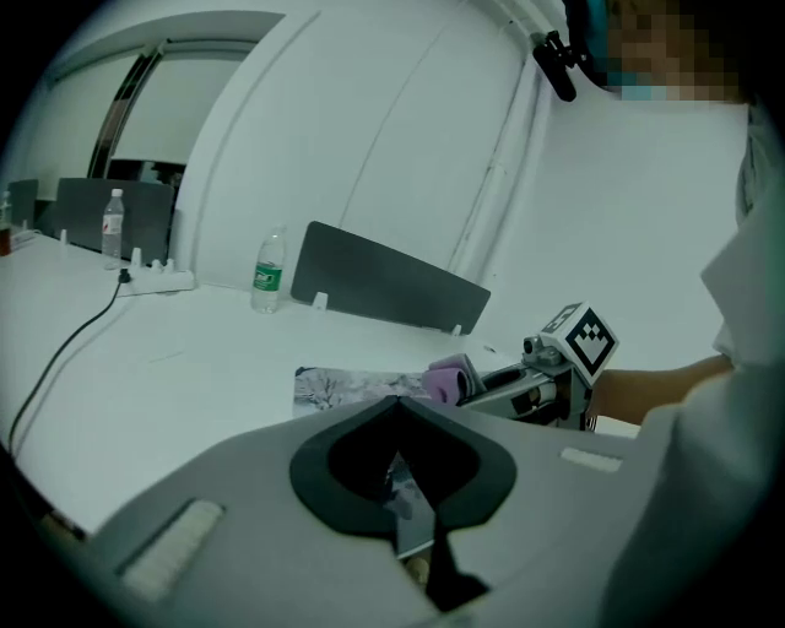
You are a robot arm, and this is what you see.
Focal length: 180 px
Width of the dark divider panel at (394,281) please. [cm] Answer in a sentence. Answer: The dark divider panel at (394,281) has a width of 24.2 cm.
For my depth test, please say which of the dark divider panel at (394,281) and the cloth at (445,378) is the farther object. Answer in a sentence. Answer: As for the dark divider panel at (394,281) and the cloth at (445,378), the farther away is the dark divider panel.
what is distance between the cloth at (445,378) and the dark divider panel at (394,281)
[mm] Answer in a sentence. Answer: A straight line from the cloth at (445,378) to the dark divider panel at (394,281) would be 467 mm long.
